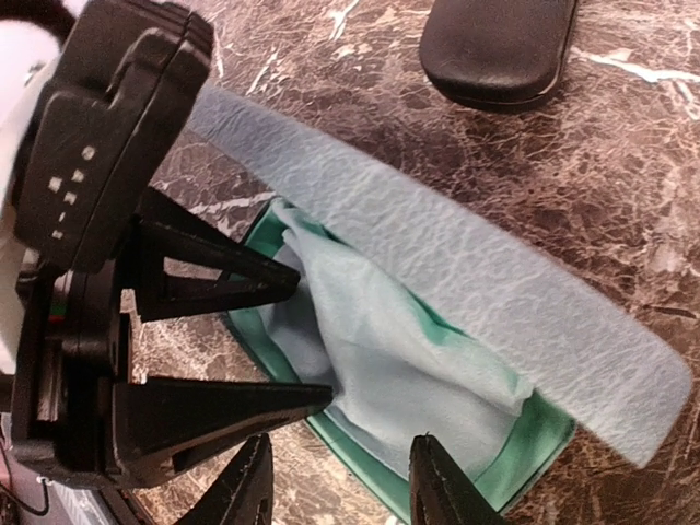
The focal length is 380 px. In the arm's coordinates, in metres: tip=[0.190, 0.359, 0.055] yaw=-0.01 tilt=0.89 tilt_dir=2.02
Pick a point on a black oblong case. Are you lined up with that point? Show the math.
Black oblong case: at (492, 54)
Spot straight below the gripper: (392, 435)
Gap right in the picture ≈ 0.060 m
Gap up in the picture ≈ 0.134 m
Picture right, in the arm's axes = (cos(yaw), sin(yaw)) = (cos(-0.01), sin(-0.01)) = (1.000, -0.010)
Picture up, in the arm's axes = (-sin(yaw), cos(yaw)) = (0.010, 1.000)
Move = gap right × picture right + gap up × picture up = 0.060 × (1.000, -0.010) + 0.134 × (0.010, 1.000) = (0.061, 0.133) m
New position = tip + move = (0.190, 0.359) + (0.061, 0.133) = (0.251, 0.492) m
Distance to move = √(0.061² + 0.133²) = 0.146 m
Lined up (within 0.02 m)? 0.146 ≥ 0.02, so no
